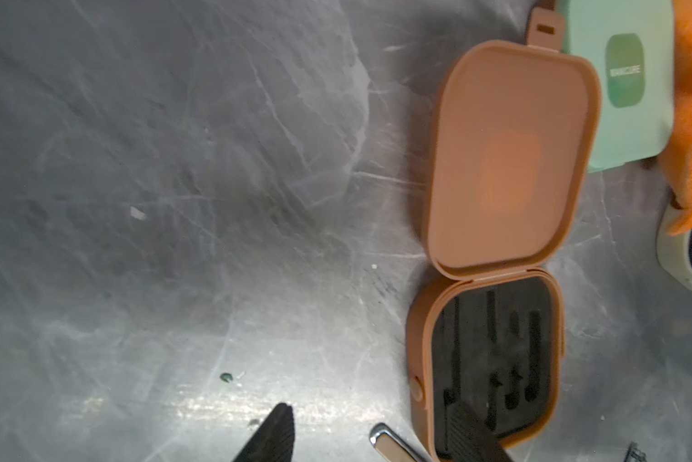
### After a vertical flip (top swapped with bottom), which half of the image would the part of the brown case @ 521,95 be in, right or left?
right

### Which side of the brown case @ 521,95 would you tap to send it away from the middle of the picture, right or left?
left

